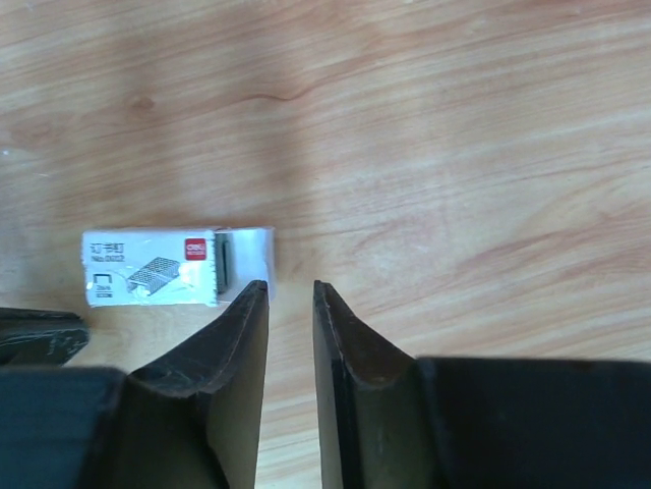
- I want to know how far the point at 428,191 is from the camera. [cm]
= 18.4
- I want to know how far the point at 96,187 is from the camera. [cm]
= 17.9
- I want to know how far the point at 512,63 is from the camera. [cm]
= 17.7
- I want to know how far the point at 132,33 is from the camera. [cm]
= 16.8
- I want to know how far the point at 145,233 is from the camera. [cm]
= 16.5
